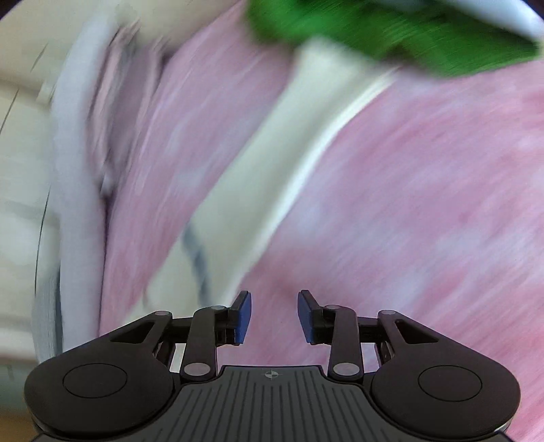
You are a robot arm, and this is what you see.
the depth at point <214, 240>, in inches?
10
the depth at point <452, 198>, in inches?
5
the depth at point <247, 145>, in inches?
9
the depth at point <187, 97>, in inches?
13
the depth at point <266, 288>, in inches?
8
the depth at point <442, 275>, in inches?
5
